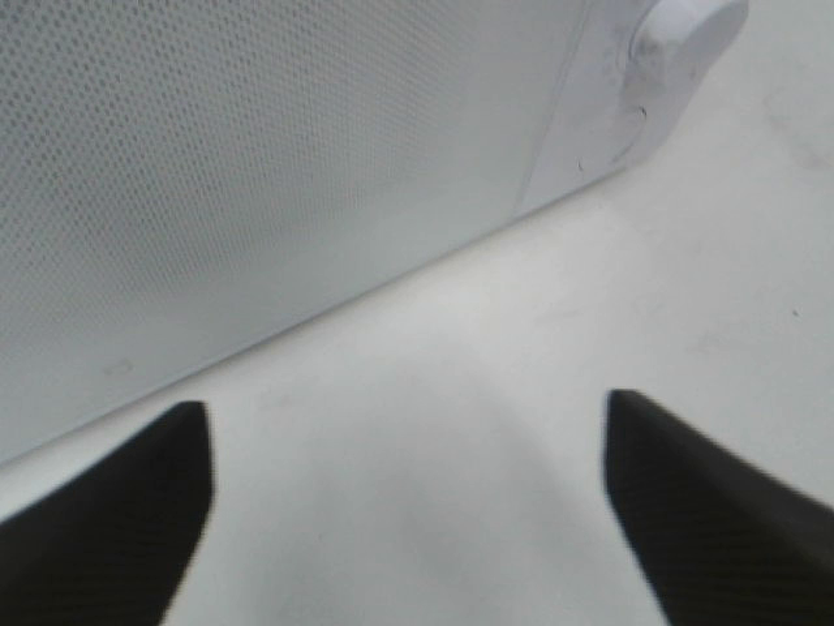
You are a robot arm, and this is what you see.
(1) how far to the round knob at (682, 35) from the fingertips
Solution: 0.201m
